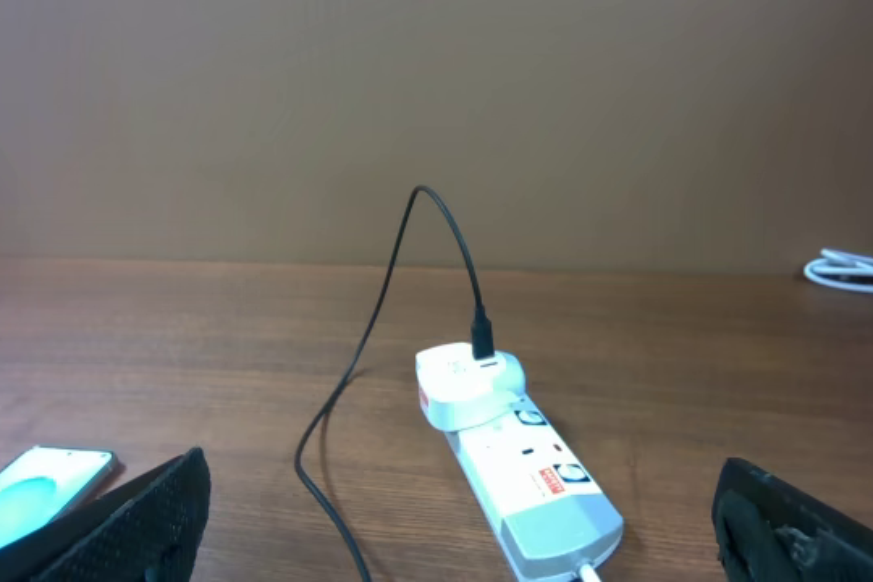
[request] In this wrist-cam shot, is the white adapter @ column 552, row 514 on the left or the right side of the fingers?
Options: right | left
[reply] right
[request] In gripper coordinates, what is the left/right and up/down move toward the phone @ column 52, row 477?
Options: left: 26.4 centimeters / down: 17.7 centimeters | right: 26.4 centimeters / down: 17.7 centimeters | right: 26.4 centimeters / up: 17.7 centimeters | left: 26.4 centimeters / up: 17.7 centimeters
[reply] left: 26.4 centimeters / down: 17.7 centimeters
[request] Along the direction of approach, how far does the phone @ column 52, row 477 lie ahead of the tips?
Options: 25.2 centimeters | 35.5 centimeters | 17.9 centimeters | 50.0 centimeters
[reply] 17.9 centimeters
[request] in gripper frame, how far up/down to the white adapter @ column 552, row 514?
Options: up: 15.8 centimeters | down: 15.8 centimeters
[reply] down: 15.8 centimeters
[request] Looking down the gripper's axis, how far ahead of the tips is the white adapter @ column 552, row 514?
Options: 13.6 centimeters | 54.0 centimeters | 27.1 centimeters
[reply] 13.6 centimeters
